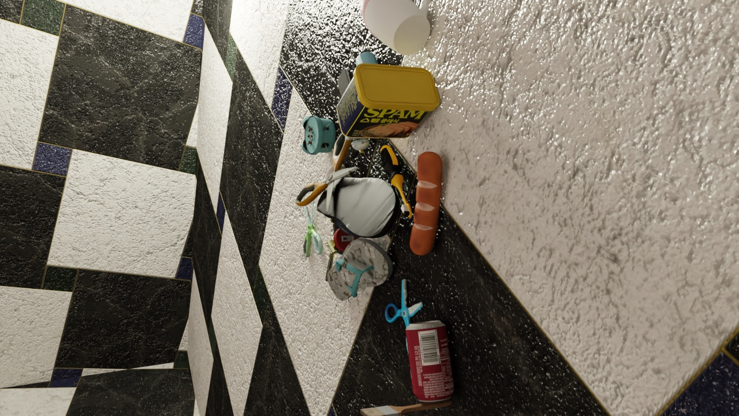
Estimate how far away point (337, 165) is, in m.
1.070
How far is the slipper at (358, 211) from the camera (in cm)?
98.9
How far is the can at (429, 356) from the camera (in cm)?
81.7
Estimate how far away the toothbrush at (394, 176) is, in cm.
89.7
